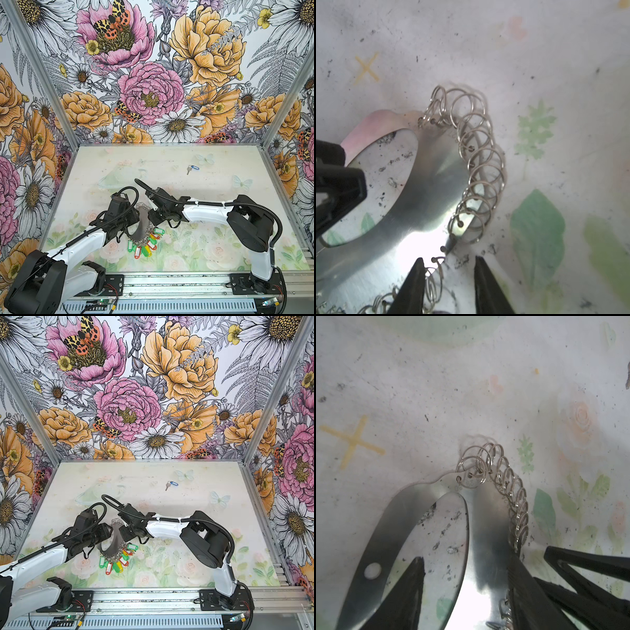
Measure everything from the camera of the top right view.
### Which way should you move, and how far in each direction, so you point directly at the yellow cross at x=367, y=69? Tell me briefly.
Roughly 0.066 meters left and 0.088 meters up.

